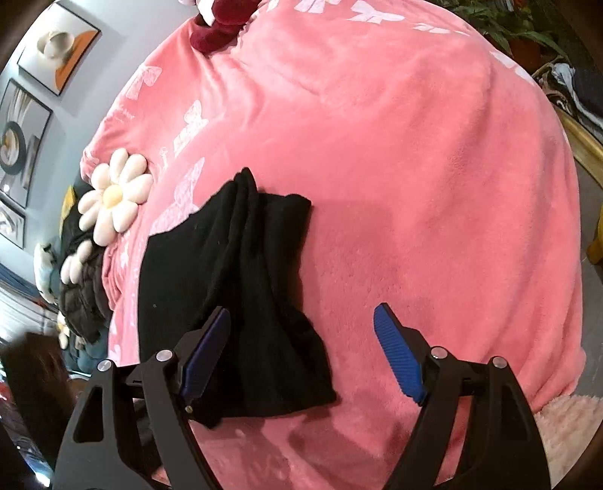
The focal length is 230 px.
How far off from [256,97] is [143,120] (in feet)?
2.547

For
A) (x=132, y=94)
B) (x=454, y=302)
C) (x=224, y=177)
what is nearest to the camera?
(x=454, y=302)

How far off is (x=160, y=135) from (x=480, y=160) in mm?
1143

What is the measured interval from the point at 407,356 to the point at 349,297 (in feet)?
0.275

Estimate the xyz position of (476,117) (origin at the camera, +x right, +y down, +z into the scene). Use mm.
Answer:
(158, -116, 139)

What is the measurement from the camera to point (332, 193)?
0.208m

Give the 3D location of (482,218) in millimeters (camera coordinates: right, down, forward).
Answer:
(125, -19, 123)

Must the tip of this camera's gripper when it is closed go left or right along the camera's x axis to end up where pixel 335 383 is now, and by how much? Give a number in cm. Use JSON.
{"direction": "right", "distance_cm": 2.2}

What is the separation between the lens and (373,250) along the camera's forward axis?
0.163 metres

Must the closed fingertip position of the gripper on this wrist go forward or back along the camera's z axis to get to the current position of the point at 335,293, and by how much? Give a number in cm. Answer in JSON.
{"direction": "forward", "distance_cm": 3.6}

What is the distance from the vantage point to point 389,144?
0.191 metres

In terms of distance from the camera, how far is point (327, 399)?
12.9 centimetres

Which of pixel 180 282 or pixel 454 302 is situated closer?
pixel 454 302

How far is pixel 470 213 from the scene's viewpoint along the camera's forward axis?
129 millimetres

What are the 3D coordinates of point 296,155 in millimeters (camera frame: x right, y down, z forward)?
(-5, -110, 269)

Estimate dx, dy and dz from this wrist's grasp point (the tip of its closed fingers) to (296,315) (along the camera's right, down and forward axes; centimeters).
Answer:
(-0.4, 1.4, 3.5)

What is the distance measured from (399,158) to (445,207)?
0.063 metres

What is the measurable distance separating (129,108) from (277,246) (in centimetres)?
124.1

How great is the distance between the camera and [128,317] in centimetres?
37.7

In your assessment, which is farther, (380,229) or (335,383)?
(380,229)

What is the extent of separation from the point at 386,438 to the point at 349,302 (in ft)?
0.329

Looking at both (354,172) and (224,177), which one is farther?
(224,177)

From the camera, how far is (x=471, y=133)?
14.1 cm

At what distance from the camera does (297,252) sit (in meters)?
0.199

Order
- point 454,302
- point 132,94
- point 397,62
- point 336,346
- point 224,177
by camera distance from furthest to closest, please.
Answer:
point 132,94, point 224,177, point 397,62, point 336,346, point 454,302

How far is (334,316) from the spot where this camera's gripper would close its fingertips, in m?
0.038

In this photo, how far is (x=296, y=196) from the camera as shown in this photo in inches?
8.37
